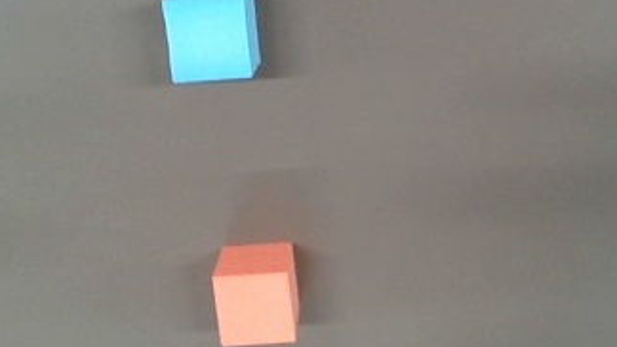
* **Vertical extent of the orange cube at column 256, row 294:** 6 centimeters
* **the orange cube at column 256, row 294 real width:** 7 centimeters
